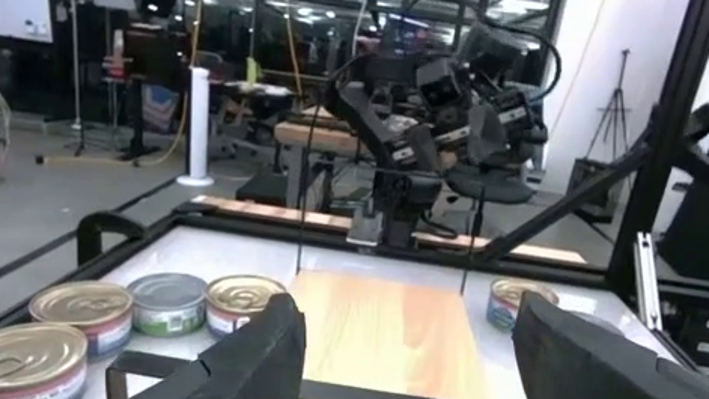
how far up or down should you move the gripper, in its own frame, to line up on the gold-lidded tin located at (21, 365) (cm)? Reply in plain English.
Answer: The up/down offset of the gold-lidded tin located at (21, 365) from the tool axis, in gripper coordinates, is 17.0 cm down.
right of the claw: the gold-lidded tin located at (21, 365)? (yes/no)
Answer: no
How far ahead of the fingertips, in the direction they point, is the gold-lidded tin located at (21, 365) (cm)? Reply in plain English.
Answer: The along-axis distance from the fingertips to the gold-lidded tin located at (21, 365) works out to 22.7 cm.
